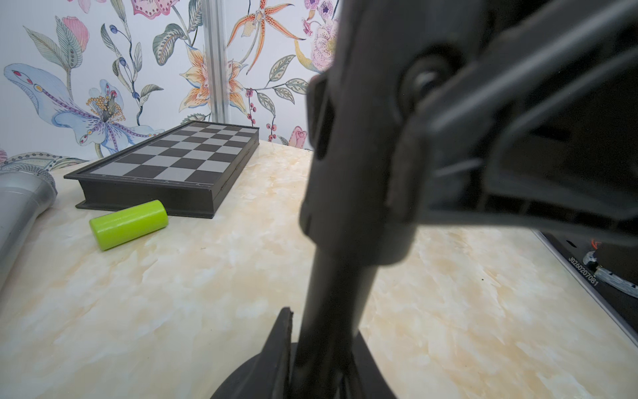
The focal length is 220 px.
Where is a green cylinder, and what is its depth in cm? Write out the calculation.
Pixel: (129, 224)
Edges: (124, 209), (135, 238)
Apparent size = sqrt((135 - 124)^2 + (238 - 209)^2) = 31 px
Physical size ≈ 2.9 cm
Distance from the camera = focal length * physical size / apparent size = 220 * 2.9 / 31 = 20.6 cm
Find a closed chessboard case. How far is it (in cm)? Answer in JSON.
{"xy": [180, 162], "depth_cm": 31.7}
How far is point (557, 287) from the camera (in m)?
0.242
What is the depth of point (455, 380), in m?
0.154
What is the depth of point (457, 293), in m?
0.220
